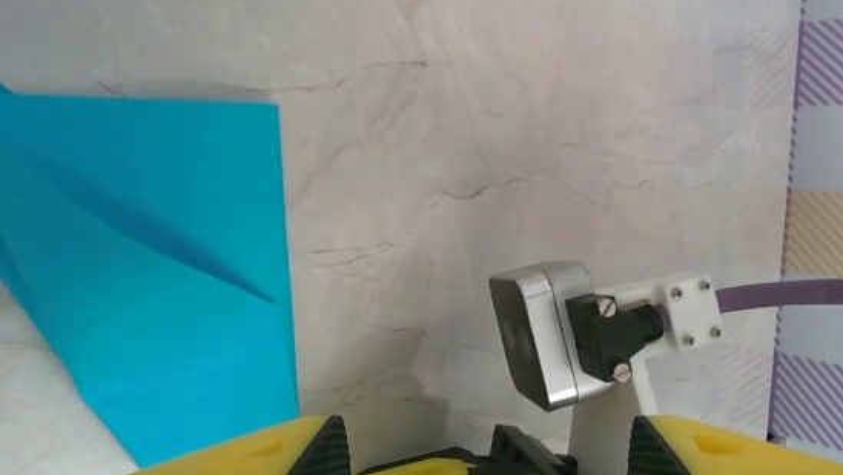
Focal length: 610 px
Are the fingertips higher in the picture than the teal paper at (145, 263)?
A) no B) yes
A
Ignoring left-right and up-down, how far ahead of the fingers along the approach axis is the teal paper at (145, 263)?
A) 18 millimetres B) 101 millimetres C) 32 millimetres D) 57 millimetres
D
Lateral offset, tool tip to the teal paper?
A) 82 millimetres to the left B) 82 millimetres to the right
A
